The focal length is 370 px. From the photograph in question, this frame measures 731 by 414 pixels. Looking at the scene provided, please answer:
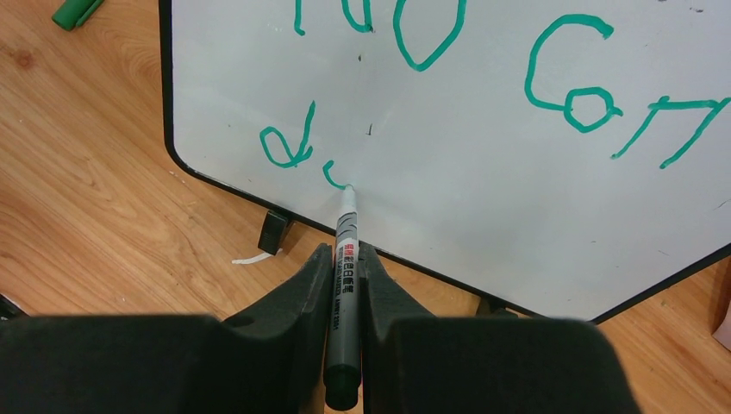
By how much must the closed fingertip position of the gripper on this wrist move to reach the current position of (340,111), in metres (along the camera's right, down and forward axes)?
(-0.005, -0.065, 0.030)

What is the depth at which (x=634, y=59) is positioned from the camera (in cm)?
13.7

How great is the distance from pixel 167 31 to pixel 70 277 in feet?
0.548

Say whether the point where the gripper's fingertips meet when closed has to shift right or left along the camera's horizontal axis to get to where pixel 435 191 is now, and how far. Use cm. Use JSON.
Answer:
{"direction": "right", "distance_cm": 4.5}

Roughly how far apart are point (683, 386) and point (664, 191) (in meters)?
0.219

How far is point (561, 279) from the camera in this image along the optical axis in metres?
0.222

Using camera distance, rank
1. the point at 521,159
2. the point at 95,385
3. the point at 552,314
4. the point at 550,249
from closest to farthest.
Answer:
1. the point at 95,385
2. the point at 521,159
3. the point at 550,249
4. the point at 552,314

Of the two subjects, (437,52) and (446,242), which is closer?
(437,52)

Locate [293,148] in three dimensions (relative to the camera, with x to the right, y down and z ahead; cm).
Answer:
(-3.7, -3.0, 20.0)

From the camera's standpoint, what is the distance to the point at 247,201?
0.845 ft

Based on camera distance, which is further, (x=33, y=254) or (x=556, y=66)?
(x=33, y=254)

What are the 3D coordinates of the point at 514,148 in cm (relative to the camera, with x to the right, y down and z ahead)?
(7.1, -2.6, 17.2)

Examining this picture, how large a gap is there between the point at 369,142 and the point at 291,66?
5.1 cm

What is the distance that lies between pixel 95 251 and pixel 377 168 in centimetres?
18.9

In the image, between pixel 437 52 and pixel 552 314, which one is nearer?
pixel 437 52

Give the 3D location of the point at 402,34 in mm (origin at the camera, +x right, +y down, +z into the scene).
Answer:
(17, -69, 150)

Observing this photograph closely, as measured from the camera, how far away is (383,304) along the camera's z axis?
8.5cm

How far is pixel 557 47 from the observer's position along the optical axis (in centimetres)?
14.0

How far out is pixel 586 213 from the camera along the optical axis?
0.187 metres

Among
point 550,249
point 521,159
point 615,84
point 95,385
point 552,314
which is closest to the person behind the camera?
point 95,385

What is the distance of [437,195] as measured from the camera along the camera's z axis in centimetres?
20.0

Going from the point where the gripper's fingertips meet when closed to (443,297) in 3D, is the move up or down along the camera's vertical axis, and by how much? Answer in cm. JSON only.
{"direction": "down", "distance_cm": 4.8}

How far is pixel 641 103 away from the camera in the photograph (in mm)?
147

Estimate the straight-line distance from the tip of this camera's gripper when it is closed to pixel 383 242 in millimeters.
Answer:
89

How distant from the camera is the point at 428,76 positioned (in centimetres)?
15.8

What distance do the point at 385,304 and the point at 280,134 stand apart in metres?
0.135

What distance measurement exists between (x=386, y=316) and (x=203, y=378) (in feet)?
0.155
